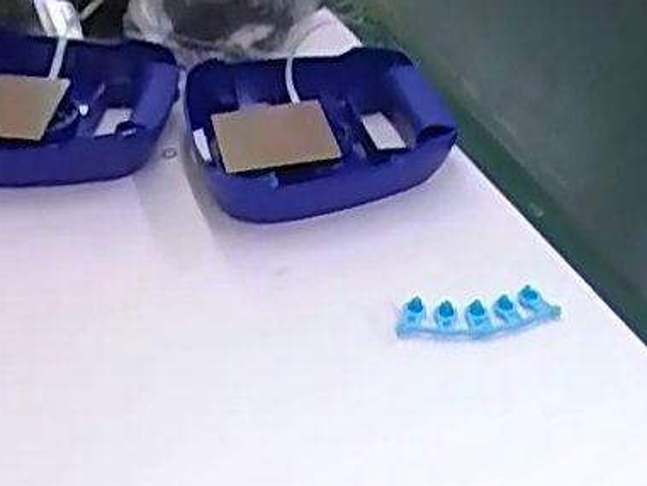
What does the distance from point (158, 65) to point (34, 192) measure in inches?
5.65

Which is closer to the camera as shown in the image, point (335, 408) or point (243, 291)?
point (243, 291)

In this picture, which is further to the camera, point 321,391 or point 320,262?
point 321,391

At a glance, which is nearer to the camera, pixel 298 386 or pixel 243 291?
pixel 243 291

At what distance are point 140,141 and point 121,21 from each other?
122mm

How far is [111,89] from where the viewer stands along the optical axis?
2.346ft

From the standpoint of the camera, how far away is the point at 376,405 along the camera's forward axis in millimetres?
818

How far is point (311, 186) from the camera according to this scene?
0.63 m

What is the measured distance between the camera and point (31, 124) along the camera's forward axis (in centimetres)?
73.7

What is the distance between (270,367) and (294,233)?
213mm

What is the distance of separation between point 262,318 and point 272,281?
48mm

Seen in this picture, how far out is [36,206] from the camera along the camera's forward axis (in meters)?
0.67

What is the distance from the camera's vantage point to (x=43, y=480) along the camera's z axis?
95.9cm

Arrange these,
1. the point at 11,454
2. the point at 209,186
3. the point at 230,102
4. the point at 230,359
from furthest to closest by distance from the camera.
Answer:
the point at 11,454 → the point at 230,359 → the point at 230,102 → the point at 209,186

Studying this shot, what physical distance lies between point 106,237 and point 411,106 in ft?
0.87

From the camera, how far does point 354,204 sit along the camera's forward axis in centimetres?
63.9

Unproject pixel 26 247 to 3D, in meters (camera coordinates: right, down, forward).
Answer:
(-0.225, 0.003, 0.730)

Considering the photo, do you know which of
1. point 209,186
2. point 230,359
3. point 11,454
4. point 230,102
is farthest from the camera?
point 11,454

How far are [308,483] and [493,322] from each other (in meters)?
0.41

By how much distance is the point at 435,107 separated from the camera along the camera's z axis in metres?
0.79

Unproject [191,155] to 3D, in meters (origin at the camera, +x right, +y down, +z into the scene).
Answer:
(-0.097, -0.064, 0.704)

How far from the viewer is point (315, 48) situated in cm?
72.7

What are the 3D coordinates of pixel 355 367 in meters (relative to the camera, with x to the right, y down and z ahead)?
(0.027, 0.104, 0.787)
